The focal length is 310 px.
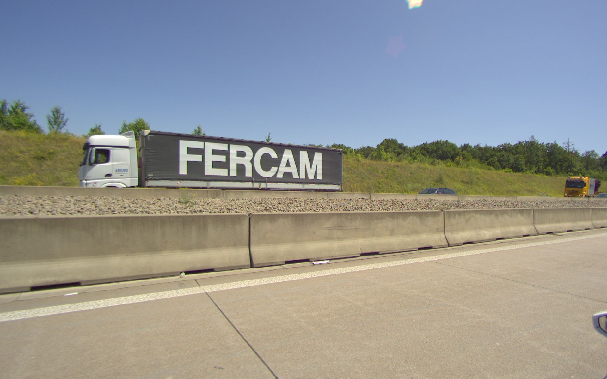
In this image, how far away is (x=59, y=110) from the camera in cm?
3132

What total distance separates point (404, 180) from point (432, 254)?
41.1 meters

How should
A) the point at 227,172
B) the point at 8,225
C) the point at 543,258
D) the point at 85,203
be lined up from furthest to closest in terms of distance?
the point at 227,172 > the point at 543,258 > the point at 85,203 > the point at 8,225

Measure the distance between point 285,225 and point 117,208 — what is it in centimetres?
352

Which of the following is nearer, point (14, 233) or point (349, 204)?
point (14, 233)

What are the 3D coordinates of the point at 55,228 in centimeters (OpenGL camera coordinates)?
(-379, -53, -471)

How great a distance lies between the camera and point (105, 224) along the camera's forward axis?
16.4ft

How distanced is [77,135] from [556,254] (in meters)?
35.1

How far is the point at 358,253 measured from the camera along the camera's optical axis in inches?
294

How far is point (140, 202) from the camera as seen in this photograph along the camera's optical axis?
727 cm

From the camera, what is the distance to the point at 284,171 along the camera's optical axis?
21431mm

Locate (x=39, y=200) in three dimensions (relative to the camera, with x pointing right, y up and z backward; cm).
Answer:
(-553, -17, -647)

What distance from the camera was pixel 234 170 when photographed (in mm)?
19559

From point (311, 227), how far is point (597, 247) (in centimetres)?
857

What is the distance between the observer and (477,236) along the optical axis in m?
10.1

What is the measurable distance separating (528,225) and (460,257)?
7216 millimetres

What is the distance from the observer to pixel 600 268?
6341 mm

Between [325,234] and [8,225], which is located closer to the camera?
[8,225]

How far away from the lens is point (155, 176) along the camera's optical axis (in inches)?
678

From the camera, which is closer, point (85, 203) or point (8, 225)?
point (8, 225)

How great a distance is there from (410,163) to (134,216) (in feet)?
173

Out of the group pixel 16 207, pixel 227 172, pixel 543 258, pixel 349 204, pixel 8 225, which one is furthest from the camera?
pixel 227 172

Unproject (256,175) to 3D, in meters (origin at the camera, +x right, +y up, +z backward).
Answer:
(-3.23, 1.05, -20.36)
